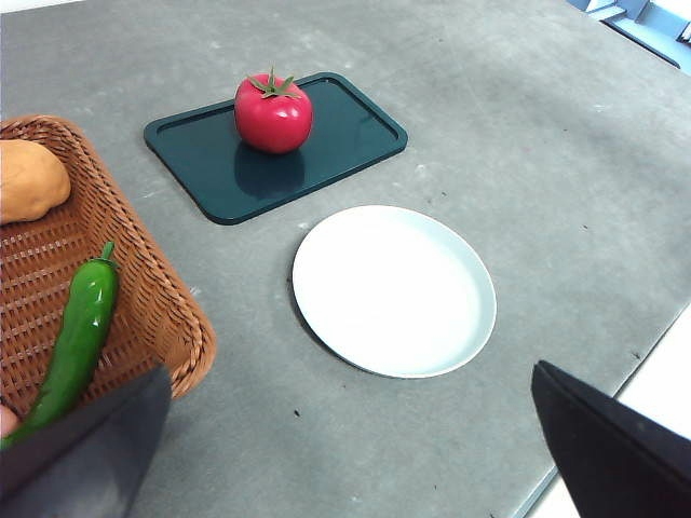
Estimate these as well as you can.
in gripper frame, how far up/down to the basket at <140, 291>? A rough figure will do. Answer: It's 0.08 m down in the gripper's frame.
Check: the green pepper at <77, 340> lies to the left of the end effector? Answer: yes
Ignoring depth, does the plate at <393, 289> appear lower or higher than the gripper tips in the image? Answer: The plate at <393, 289> is higher in the image.
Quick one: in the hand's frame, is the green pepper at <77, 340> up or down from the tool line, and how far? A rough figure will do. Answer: It's 0.10 m down.
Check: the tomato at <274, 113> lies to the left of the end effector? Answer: yes
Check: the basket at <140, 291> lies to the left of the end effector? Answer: yes
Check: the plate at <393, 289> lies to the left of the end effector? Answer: no
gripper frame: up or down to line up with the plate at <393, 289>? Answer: Go down.
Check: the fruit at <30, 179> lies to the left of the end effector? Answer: yes
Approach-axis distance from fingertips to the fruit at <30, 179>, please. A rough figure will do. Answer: About 0.28 m along the axis.
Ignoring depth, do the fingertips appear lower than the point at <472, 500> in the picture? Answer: No.
